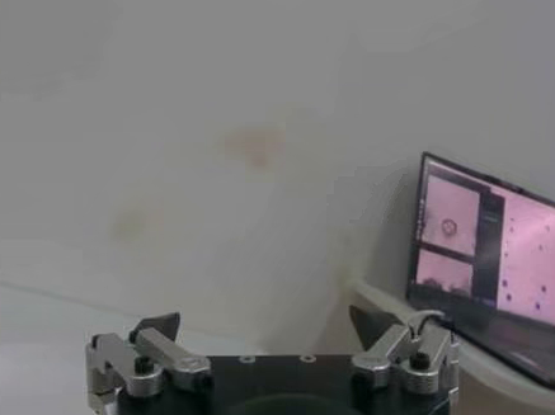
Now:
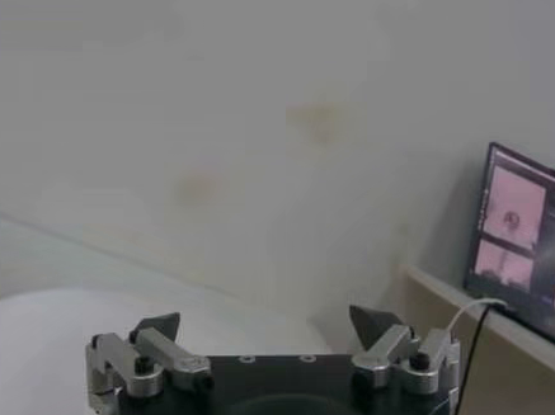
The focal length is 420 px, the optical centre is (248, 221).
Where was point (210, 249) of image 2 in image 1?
[153, 281]
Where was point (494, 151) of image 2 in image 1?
[427, 161]
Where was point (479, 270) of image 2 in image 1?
[420, 280]
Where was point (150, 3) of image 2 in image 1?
[69, 39]
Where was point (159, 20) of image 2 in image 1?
[80, 56]
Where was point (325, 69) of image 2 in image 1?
[254, 93]
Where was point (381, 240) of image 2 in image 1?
[326, 257]
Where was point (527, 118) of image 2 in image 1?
[456, 127]
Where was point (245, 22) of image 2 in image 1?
[169, 52]
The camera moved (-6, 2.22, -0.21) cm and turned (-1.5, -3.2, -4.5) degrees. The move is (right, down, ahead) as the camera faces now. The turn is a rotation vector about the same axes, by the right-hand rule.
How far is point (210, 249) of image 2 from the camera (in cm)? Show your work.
Same point in image 1: (153, 281)
Lens distortion: small
Without the rotation = (153, 281) rotated by (1.5, 3.2, 4.5) degrees = (174, 263)
Shift in x = 174 - 210 = -36 px
Pixels from centre = 174 - 248 = -74 px
Depth = (focal length * move right - pixels from centre * move ahead) / shift = (420 * (-6) - (-74) * (-0.21)) / (-36) = (-2520 - 15.54) / (-36) = -2535.54 / (-36) = 70.4 cm
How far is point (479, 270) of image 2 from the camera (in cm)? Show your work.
Same point in image 1: (420, 280)
Lens distortion: small
Without the rotation = (420, 280) rotated by (1.5, 3.2, 4.5) degrees = (442, 285)
Shift in x = 442 - 479 = -37 px
Pixels from centre = 442 - 248 = 194 px
Depth = (focal length * move right - pixels from centre * move ahead) / shift = (420 * (-6) - 194 * (-0.21)) / (-37) = (-2520 - (-40.74)) / (-37) = -2479.26 / (-37) = 67.0 cm
